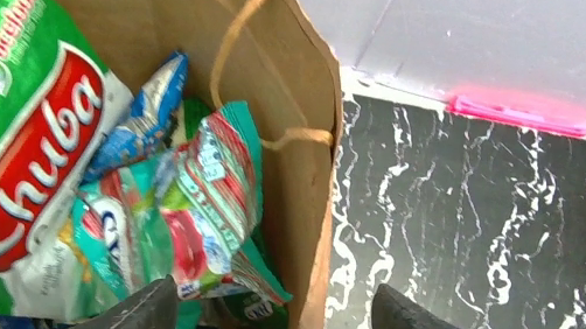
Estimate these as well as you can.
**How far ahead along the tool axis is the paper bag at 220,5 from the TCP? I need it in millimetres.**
~153 mm

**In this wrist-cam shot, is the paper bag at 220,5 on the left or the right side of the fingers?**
left

